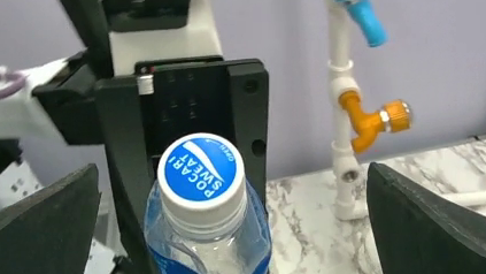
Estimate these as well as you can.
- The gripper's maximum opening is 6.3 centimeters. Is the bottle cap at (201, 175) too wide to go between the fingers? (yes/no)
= no
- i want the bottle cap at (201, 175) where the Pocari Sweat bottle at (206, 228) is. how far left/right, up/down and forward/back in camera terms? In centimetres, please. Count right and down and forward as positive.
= 0.1, 1.9, 0.8
